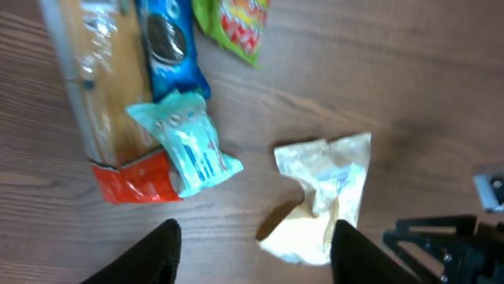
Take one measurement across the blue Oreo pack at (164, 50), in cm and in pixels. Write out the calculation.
Physical size ~ 4.5 cm
Edge pixels: (147, 53), (193, 45)
Size in pixels = sqrt((193 - 147)**2 + (53 - 45)**2) = 47 px
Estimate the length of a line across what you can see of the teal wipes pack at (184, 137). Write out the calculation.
Physical size ~ 10.8 cm
Edge pixels: (162, 99), (212, 185)
Size in pixels = sqrt((212 - 162)**2 + (185 - 99)**2) = 99 px
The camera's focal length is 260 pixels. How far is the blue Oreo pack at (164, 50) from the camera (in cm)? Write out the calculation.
Distance = focal length * physical size / size in pixels = 260 * 4.5 / 47 = 24.9 cm
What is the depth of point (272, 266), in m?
0.395
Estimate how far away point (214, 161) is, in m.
0.276
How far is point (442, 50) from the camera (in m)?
0.336
